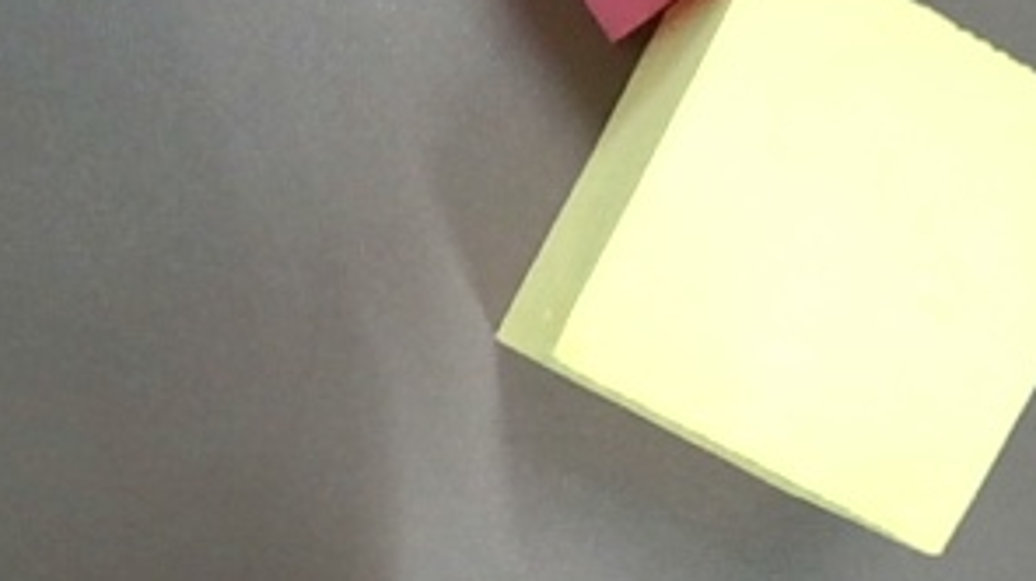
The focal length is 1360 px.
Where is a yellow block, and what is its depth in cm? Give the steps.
Pixel: (838, 229)
Opposite edges: (712, 448), (951, 24)
Size in the image = √((951 − 712)² + (448 − 24)²) = 487 px
True size ≈ 6.3 cm
Distance from the camera = focal length × true size ÷ size in the image = 1360 × 6.3 ÷ 487 = 17.6 cm
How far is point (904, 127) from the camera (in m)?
0.17
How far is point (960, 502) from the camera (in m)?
0.18
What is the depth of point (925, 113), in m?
0.17
